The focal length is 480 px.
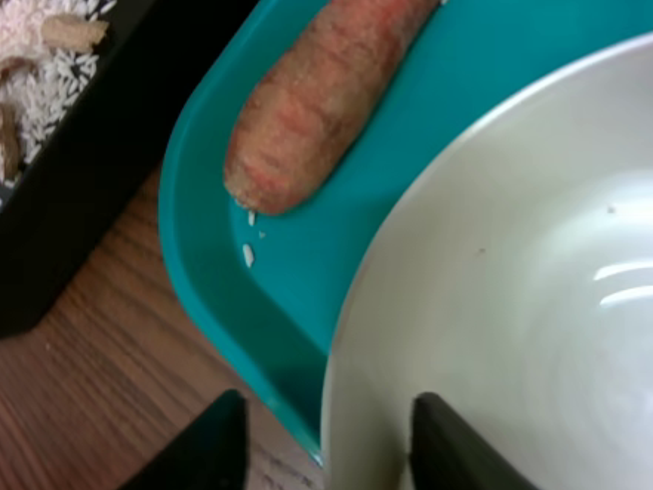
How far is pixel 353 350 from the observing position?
0.259 feet

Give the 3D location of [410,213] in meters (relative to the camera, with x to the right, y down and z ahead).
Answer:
(0.014, -0.005, 0.078)

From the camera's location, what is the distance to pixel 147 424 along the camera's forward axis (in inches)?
5.91

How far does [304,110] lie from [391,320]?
5.4 centimetres

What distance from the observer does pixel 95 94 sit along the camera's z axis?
0.389ft

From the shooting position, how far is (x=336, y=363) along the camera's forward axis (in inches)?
3.02

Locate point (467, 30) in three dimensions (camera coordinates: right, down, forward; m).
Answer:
(0.037, -0.056, 0.124)

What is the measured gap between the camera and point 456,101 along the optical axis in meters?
0.123

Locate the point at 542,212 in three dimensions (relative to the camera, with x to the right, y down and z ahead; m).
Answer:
(0.046, -0.007, 0.101)

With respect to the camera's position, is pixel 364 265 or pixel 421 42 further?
pixel 421 42

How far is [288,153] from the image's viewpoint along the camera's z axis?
113 mm

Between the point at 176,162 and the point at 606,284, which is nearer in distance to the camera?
the point at 606,284

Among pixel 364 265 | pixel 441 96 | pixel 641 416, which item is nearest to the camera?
pixel 364 265

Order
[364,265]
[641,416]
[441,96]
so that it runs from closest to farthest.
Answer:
[364,265] < [641,416] < [441,96]

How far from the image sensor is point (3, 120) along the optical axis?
0.566 feet

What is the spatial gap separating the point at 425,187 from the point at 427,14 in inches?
2.64

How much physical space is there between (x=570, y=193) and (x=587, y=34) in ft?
0.147

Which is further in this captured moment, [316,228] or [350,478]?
[316,228]

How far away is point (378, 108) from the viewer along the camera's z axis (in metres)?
0.129

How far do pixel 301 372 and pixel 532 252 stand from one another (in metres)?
0.062

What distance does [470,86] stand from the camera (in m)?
0.122

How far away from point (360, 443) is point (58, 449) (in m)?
0.130
